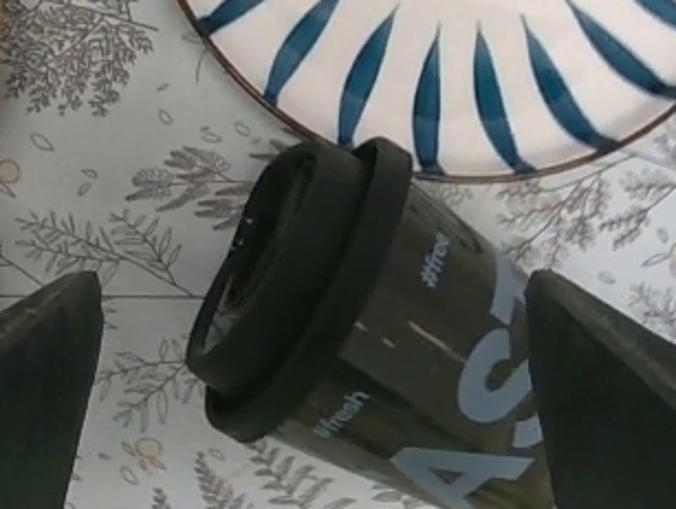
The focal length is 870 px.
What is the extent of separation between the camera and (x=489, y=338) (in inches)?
8.47

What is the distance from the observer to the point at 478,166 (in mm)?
273

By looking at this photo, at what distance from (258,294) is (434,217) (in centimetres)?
4.8

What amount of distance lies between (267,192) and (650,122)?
4.86 inches

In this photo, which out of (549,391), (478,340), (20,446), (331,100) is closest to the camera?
(20,446)

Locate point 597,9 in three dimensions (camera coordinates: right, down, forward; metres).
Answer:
(0.084, -0.079, 0.275)

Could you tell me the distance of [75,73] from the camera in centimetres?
27.2

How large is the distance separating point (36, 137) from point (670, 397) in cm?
22.9

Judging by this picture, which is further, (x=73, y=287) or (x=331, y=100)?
(x=331, y=100)

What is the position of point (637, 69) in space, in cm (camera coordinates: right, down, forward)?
(9.6, -6.0, 27.6)

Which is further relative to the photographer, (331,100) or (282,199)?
(331,100)

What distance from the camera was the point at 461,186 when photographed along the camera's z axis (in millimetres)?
285

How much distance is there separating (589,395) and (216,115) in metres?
0.19

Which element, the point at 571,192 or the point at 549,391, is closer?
the point at 549,391

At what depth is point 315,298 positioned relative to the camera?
20.1 cm

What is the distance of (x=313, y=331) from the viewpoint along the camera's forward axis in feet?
0.65

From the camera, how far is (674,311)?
296 mm

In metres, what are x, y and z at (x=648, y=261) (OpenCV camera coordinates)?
(0.104, 0.002, 0.293)

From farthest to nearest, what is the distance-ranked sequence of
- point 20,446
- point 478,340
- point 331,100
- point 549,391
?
point 331,100, point 478,340, point 549,391, point 20,446

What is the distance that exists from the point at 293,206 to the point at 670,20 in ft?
0.48

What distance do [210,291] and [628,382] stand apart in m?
0.17

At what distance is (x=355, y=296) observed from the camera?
0.20m

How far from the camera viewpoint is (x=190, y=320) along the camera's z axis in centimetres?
28.3
